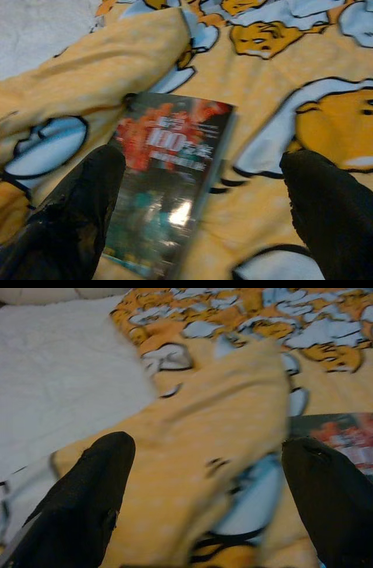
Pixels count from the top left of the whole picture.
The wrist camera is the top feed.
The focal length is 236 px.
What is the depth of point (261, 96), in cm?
29.1
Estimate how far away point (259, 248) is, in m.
0.189
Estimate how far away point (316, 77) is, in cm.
29.7
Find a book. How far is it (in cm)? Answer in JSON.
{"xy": [169, 186], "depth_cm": 23.8}
